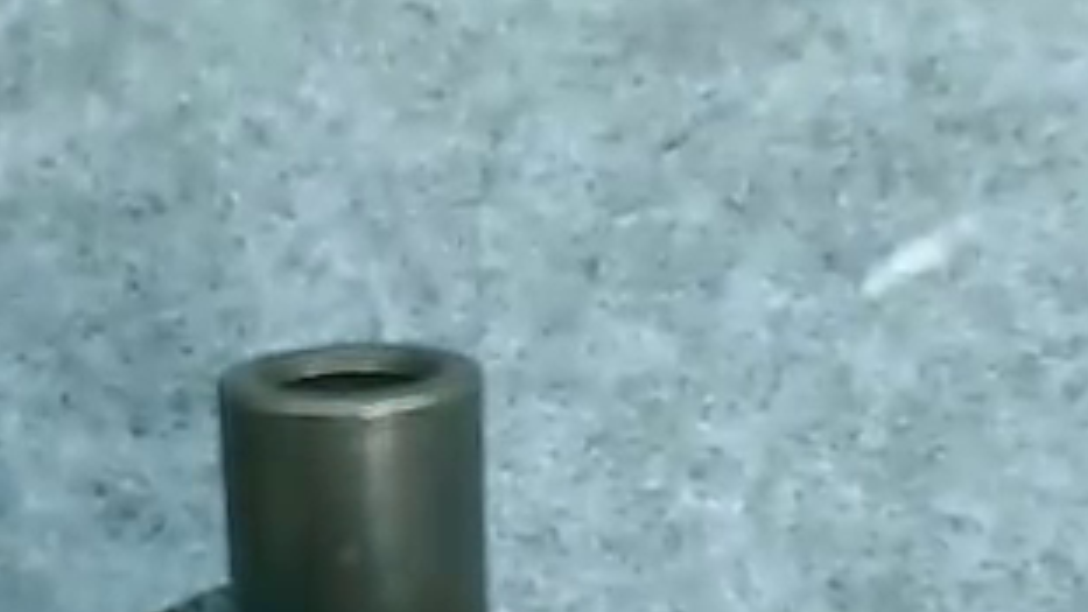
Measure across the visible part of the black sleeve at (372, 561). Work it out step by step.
Real size: about 1.7 cm
Endpoints: (230, 569), (485, 556)
Size in pixels = sqrt((485 - 230)^2 + (569 - 556)^2) = 255 px
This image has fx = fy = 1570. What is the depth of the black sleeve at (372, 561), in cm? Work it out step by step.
Distance = focal length * real size / size in pixels = 1570 * 1.7 / 255 = 10.5 cm
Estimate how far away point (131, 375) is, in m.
0.158
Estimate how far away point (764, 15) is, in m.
0.164
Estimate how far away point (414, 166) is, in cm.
16.2
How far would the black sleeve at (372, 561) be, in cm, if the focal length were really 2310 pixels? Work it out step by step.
Distance = focal length * real size / size in pixels = 2310 * 1.7 / 255 = 15.4 cm
